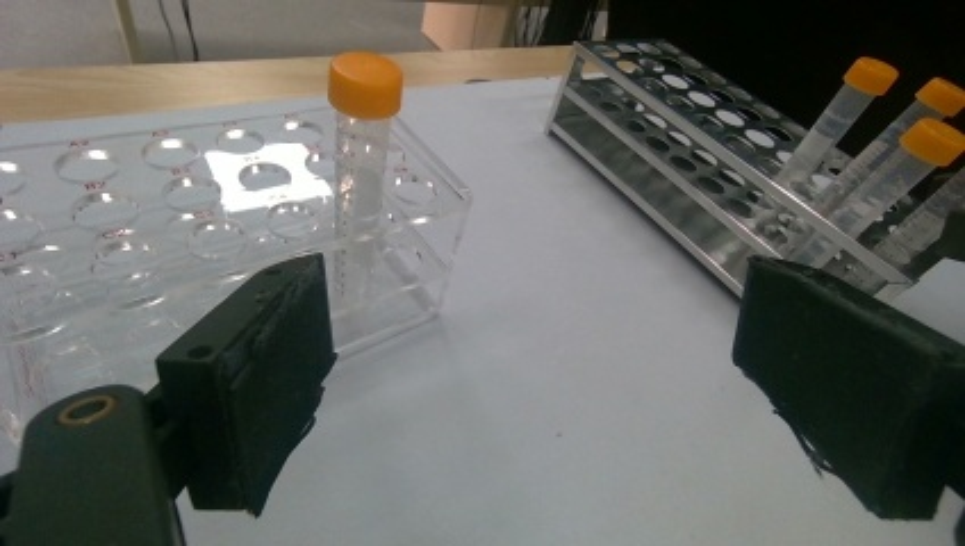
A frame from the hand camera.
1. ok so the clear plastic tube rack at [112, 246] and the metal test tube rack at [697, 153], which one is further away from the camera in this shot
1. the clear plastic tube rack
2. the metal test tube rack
2.
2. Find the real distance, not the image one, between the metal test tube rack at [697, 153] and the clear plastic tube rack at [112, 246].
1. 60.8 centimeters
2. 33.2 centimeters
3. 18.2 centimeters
2.
